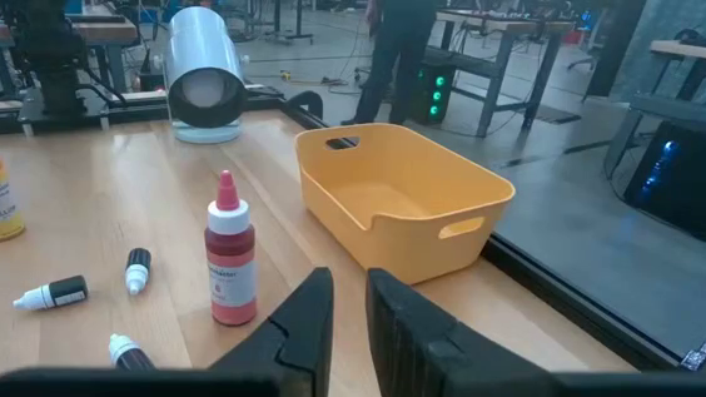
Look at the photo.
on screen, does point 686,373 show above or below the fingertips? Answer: below
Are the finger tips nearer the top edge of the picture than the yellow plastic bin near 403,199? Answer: no
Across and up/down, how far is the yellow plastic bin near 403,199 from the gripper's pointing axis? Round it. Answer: right 10 cm and down 9 cm
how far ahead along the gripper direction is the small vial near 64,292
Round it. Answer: 18 cm
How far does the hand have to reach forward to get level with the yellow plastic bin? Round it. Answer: 36 cm
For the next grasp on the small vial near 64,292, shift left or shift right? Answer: left
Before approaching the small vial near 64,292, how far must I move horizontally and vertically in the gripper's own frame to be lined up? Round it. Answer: left 20 cm and down 10 cm
